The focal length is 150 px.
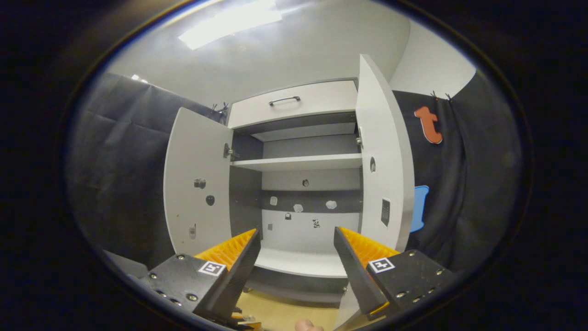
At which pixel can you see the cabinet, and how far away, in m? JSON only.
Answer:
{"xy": [303, 161], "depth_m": 0.439}

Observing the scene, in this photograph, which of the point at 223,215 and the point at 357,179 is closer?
the point at 223,215

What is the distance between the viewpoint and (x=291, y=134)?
2.131 feet

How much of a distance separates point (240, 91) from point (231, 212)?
6.103 ft

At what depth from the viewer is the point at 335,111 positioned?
408 millimetres

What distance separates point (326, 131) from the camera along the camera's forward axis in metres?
0.596

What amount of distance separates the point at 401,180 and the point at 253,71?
1836 millimetres

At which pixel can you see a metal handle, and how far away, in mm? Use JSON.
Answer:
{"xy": [284, 100], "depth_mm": 465}

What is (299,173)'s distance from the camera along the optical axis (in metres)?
0.775

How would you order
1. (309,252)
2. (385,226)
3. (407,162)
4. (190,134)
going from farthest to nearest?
(309,252)
(190,134)
(385,226)
(407,162)

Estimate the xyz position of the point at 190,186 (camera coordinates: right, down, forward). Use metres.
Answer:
(-0.278, 0.055, 0.319)

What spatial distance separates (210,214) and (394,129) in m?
0.492

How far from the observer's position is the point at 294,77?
146.1 centimetres

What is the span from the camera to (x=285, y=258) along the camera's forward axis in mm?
580

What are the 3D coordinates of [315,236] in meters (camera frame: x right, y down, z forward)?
(0.112, 0.419, 0.721)

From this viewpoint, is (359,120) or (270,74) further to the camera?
(270,74)

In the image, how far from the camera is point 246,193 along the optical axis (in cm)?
62.0

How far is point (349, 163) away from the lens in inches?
19.05

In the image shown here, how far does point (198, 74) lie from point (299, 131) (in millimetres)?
1739
